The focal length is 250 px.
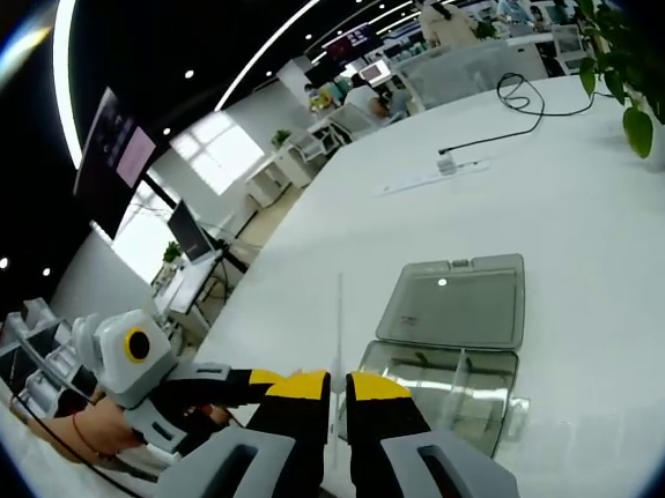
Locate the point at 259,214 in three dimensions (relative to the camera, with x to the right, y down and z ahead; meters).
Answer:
(-1.578, -0.762, 5.112)

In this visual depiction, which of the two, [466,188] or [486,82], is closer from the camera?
[466,188]

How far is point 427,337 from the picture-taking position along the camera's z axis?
0.234 m

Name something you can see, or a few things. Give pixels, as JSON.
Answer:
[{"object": "thin clear plastic divider", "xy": [338, 316]}, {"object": "open clear plastic box", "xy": [448, 363]}]

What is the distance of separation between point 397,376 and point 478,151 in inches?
19.63

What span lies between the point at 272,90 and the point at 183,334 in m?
6.097

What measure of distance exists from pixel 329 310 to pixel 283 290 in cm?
18.3

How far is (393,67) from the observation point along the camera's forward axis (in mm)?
1270

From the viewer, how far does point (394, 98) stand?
184.7cm

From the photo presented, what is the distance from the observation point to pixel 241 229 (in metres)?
4.962

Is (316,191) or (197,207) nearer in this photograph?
(316,191)

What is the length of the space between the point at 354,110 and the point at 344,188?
4.364 ft

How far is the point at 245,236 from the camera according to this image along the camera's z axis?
15.018ft

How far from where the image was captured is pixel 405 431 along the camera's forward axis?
2.24 inches

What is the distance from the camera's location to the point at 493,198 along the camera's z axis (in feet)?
1.120

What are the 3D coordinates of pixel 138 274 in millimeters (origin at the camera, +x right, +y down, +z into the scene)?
(-3633, 410, 3491)

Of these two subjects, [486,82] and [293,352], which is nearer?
[293,352]

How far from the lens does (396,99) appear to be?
72.46 inches
